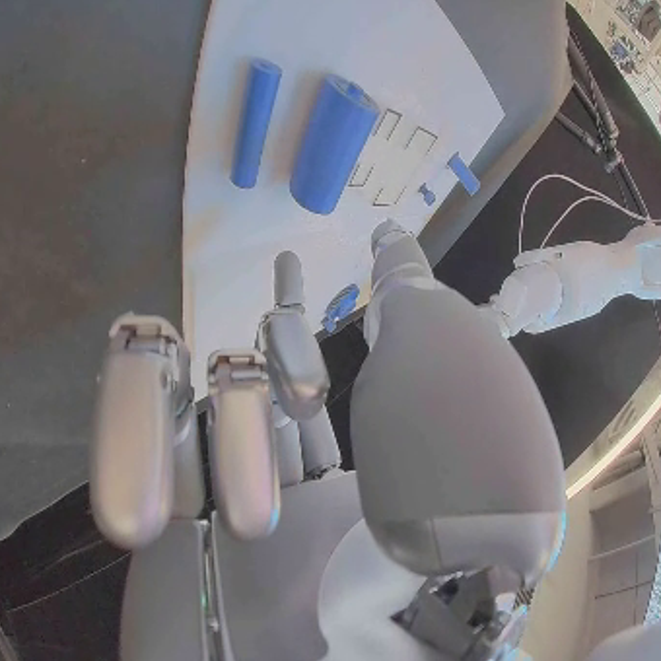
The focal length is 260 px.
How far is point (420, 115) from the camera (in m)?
0.188
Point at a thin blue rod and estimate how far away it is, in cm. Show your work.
Position in the image: (253, 121)
Endpoints: (238, 185), (268, 62)
Size in the image = √((268 - 238)² + (185 - 62)²) = 127 px
True size ≈ 4.9 cm
Depth = focal length × true size / size in the image = 260 × 4.9 / 127 = 10.0 cm
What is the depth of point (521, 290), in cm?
34.4
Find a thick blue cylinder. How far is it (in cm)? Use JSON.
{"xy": [331, 144], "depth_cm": 12.5}
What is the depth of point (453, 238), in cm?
69.4
